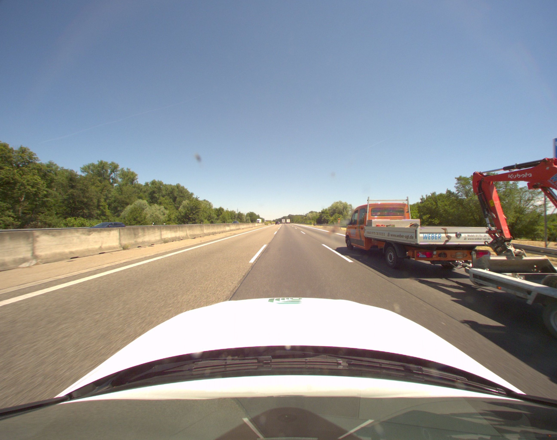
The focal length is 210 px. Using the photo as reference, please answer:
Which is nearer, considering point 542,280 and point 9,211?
point 542,280

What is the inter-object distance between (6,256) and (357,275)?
1065 centimetres

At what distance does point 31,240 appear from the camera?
713 centimetres

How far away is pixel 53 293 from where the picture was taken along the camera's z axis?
4.44 m

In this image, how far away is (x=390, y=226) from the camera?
6969 mm

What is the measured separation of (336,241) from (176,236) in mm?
12194

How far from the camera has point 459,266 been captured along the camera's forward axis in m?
4.38

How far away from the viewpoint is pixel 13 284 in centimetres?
506

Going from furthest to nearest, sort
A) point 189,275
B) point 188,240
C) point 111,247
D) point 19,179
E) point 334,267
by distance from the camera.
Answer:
point 19,179 > point 188,240 > point 111,247 > point 334,267 > point 189,275

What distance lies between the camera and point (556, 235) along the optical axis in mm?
3430

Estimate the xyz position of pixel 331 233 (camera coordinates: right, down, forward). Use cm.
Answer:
(568, 170, 2398)

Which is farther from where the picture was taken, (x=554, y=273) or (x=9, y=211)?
(x=9, y=211)

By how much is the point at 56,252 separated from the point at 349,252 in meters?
11.9

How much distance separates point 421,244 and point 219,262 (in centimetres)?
635

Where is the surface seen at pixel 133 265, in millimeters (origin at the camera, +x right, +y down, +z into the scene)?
(-5180, 1606, 7275)

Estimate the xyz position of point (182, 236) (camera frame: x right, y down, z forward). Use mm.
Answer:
(-8108, 1376, 16864)

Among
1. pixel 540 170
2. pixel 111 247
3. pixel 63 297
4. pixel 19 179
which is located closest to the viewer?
pixel 540 170

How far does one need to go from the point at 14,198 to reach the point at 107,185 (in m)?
23.6

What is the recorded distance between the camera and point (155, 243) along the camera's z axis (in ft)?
43.9

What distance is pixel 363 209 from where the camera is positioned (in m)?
9.20

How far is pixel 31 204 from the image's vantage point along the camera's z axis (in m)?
54.3

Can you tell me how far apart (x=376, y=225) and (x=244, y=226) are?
1426 inches

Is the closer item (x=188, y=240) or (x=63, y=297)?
(x=63, y=297)
